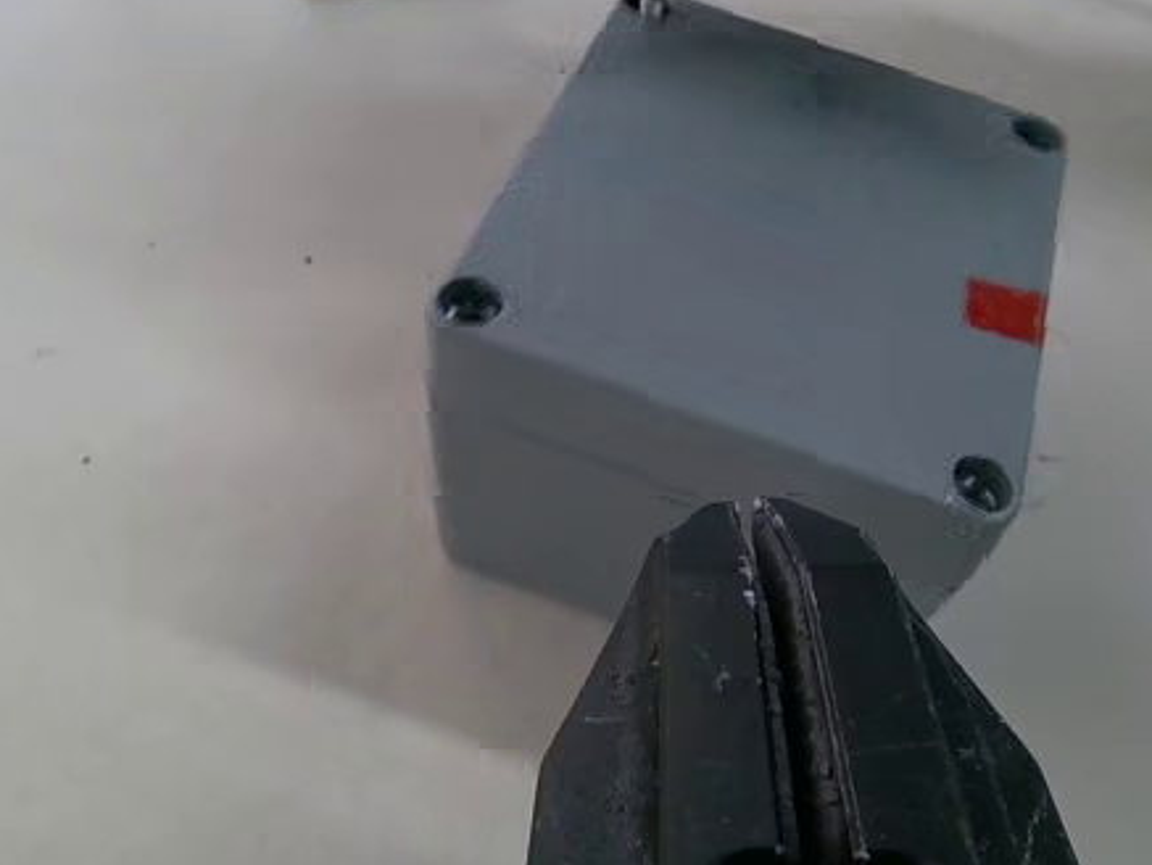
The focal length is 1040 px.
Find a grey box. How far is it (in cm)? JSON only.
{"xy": [757, 270], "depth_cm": 12.9}
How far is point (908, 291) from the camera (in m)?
0.130
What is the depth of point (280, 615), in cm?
15.6
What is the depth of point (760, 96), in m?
0.141
